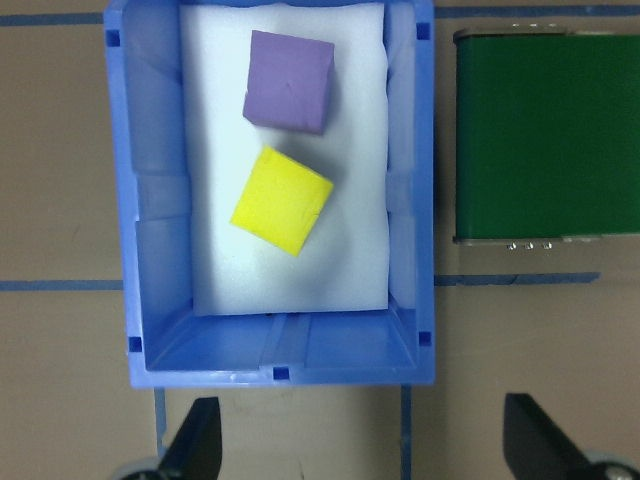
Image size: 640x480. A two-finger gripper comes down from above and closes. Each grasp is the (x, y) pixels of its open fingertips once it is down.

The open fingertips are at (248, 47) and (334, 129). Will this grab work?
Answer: Yes

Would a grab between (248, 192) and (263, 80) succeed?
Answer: No

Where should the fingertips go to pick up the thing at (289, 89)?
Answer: [[240, 81], [344, 97]]

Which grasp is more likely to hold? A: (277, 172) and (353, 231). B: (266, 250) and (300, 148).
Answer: B

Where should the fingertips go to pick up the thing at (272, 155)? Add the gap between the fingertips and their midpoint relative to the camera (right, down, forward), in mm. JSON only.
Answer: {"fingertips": [[239, 176], [329, 223]], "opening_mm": 80, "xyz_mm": [-31, -32, 367]}

